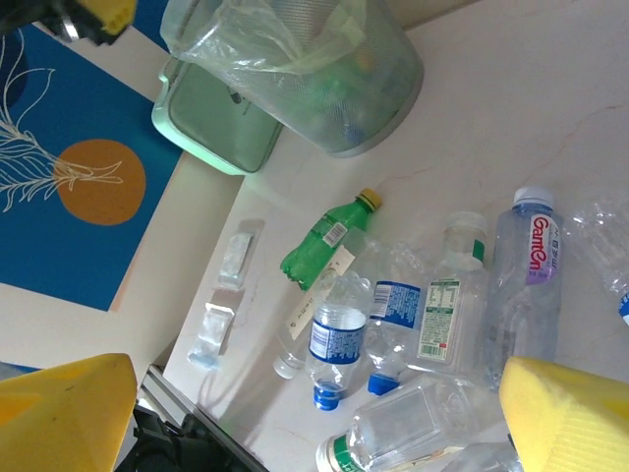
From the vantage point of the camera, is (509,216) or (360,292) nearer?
(509,216)

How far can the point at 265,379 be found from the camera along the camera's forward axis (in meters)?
0.549

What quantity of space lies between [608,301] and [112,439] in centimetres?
36.1

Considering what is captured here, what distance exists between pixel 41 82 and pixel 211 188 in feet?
1.166

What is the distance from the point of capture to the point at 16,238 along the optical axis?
25.35 inches

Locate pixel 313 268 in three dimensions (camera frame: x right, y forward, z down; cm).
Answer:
(0.1, 49.4, 4.2)

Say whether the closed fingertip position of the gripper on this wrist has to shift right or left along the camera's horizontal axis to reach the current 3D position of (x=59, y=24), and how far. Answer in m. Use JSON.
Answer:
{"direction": "left", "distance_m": 0.236}

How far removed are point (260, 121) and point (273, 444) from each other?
0.585 metres

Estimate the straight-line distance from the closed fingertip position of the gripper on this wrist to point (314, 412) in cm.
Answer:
41.1

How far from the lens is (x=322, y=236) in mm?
495

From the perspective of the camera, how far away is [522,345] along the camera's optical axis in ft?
0.982

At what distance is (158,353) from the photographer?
81.6 cm

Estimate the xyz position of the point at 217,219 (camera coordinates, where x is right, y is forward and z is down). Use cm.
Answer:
(-21.7, 88.2, -3.7)

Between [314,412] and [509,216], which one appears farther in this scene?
[314,412]

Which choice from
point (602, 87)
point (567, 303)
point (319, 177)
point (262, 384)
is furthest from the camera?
point (319, 177)

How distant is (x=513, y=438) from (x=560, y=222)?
0.295 m

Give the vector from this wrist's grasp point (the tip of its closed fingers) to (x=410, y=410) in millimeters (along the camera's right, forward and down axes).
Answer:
(80, 227, 112)

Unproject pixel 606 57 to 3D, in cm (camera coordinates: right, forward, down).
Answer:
(30.2, 39.3, -18.3)

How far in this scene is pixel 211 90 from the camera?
71.4cm

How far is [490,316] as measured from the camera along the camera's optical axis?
324 millimetres

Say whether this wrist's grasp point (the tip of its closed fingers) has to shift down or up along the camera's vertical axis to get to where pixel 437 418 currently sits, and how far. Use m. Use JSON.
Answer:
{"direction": "down", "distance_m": 0.110}

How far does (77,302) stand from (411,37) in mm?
755

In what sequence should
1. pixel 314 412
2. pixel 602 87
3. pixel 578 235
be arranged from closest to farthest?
pixel 578 235, pixel 602 87, pixel 314 412

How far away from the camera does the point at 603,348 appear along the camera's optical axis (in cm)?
29.8

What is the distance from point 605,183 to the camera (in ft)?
1.131

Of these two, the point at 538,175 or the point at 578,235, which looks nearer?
the point at 578,235

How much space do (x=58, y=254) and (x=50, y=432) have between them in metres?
0.741
